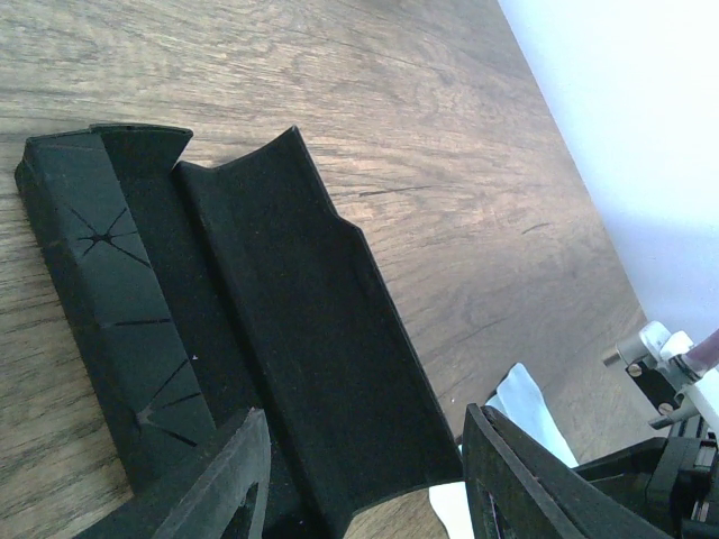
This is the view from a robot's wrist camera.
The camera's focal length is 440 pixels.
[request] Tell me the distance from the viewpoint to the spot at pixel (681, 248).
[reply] Approximately 543 mm
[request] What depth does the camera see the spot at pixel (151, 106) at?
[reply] Approximately 186 mm
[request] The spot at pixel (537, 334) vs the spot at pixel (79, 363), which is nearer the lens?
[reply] The spot at pixel (79, 363)
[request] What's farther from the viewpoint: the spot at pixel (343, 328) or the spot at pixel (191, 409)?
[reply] The spot at pixel (343, 328)
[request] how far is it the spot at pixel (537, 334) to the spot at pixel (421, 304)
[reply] Approximately 134 mm
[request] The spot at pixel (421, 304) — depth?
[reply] Approximately 261 mm
